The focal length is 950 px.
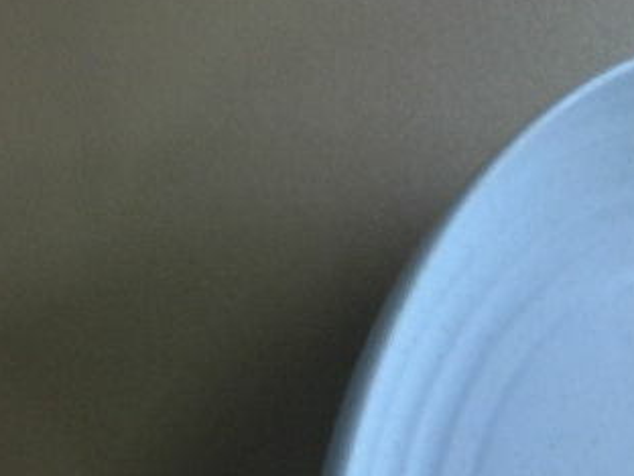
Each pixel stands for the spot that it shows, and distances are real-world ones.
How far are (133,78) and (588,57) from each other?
119mm

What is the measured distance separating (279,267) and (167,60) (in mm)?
52

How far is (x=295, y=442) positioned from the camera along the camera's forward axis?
8.19 inches

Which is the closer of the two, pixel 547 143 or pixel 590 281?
pixel 547 143

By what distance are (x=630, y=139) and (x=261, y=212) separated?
0.080 meters

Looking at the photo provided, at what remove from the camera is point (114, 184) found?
0.197m

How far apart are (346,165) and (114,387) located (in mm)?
72

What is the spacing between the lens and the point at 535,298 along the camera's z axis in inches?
7.96

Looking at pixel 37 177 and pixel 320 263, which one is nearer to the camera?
pixel 37 177

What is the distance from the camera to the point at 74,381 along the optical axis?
0.192 metres

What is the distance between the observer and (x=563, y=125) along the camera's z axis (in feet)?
0.624

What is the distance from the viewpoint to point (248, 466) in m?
0.204

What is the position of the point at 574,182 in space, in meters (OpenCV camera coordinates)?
(0.053, -0.012, 0.199)

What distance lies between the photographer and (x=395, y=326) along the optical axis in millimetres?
179

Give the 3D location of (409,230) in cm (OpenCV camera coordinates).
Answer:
(2.1, -0.2, 22.3)

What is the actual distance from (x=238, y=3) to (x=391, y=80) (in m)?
0.041

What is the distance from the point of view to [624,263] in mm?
215

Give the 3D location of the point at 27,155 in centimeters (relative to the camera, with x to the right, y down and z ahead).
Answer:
(-6.0, -1.7, 19.1)

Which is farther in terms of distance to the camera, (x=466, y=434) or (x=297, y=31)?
(x=297, y=31)

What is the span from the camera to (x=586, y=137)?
0.195 m

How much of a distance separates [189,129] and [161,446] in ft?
0.220
